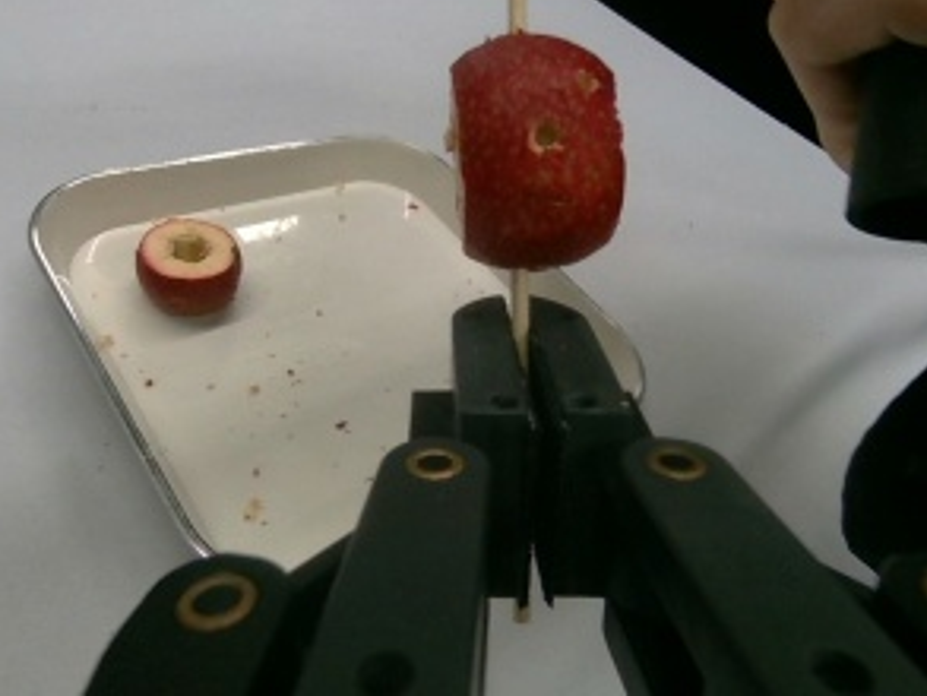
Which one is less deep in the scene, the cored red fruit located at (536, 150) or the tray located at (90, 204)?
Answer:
The cored red fruit
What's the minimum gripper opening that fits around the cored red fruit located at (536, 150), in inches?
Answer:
About 0.8 inches
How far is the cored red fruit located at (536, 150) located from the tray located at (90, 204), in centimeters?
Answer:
About 17.5 centimeters
